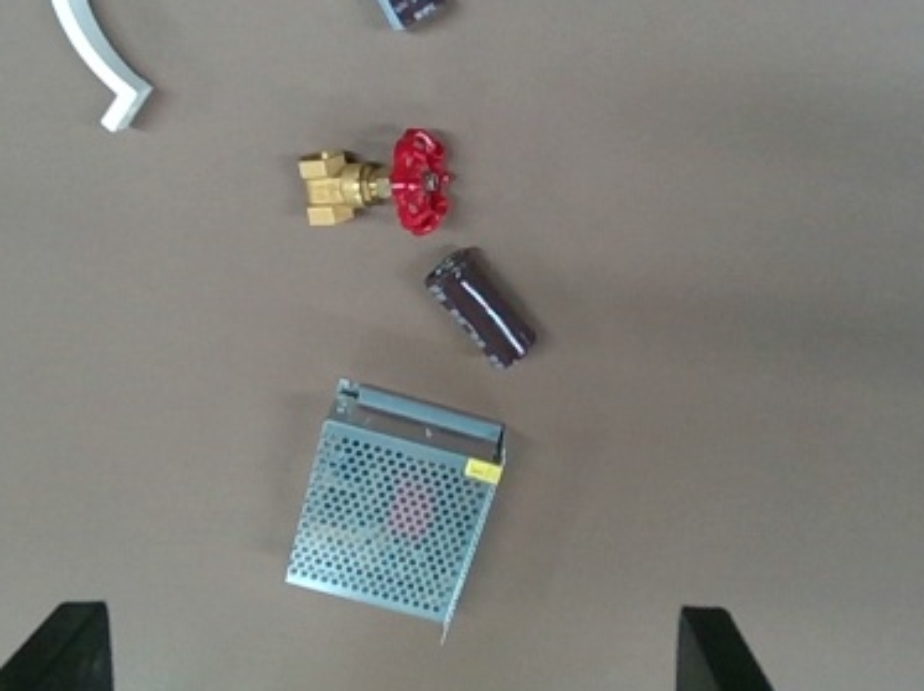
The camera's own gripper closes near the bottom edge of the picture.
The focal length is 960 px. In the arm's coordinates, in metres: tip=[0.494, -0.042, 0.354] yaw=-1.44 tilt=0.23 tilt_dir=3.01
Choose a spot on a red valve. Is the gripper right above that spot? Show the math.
Red valve: pixel (422, 174)
Where the gripper would land: (474, 204)
Gap right in the picture ~ -0.023 m
Gap up in the picture ~ 0.023 m
Picture right, in the arm's axes = (cos(yaw), sin(yaw)) = (cos(-1.44), sin(-1.44)) = (0.130, -0.991)
Picture up, in the arm's axes = (-sin(yaw), cos(yaw)) = (0.991, 0.130)
Move = gap right * picture right + gap up * picture up = -0.023 * (0.130, -0.991) + 0.023 * (0.991, 0.130) = (0.020, 0.026) m
Target = tip + move = (0.494, -0.042) + (0.020, 0.026) = (0.514, -0.016) m
Distance to move = sqrt(0.020**2 + 0.026**2) = 0.033 m
Lined up (within 0.02 m)? 0.033 >= 0.02, so no
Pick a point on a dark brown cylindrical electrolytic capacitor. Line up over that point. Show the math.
Dark brown cylindrical electrolytic capacitor: pixel (459, 283)
Where the gripper would land: (474, 204)
Gap right in the picture ~ -0.007 m
Gap up in the picture ~ -0.035 m
Picture right, in the arm's axes = (cos(yaw), sin(yaw)) = (cos(-1.44), sin(-1.44)) = (0.130, -0.991)
Picture up, in the arm's axes = (-sin(yaw), cos(yaw)) = (0.991, 0.130)
Move = gap right * picture right + gap up * picture up = -0.007 * (0.130, -0.991) + (-0.035) * (0.991, 0.130) = (-0.036, 0.002) m
Target = tip + move = (0.494, -0.042) + (-0.036, 0.002) = (0.458, -0.040) m
Distance to move = sqrt((-0.036)**2 + 0.002**2) = 0.036 m
Already lined up (within 0.02 m)? 0.036 >= 0.02, so no
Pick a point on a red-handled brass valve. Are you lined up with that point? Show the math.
Red-handled brass valve: pixel (338, 184)
Where the gripper would land: (474, 204)
Gap right in the picture ~ -0.067 m
Gap up in the picture ~ 0.016 m
Picture right, in the arm's axes = (cos(yaw), sin(yaw)) = (cos(-1.44), sin(-1.44)) = (0.130, -0.991)
Picture up, in the arm's axes = (-sin(yaw), cos(yaw)) = (0.991, 0.130)
Move = gap right * picture right + gap up * picture up = -0.067 * (0.130, -0.991) + 0.016 * (0.991, 0.130) = (0.007, 0.068) m
Target = tip + move = (0.494, -0.042) + (0.007, 0.068) = (0.501, 0.026) m
Distance to move = sqrt(0.007**2 + 0.068**2) = 0.068 m
Lined up (within 0.02 m)? 0.068 >= 0.02, so no
